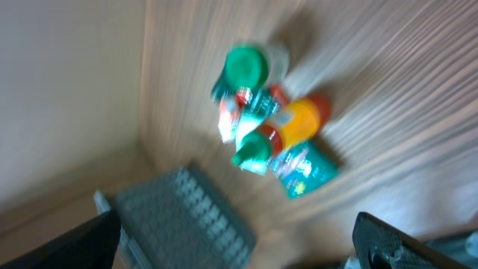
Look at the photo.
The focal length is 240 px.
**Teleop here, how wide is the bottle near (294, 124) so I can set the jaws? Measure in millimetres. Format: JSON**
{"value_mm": 45}

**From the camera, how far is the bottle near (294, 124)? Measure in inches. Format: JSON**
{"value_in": 12.2}

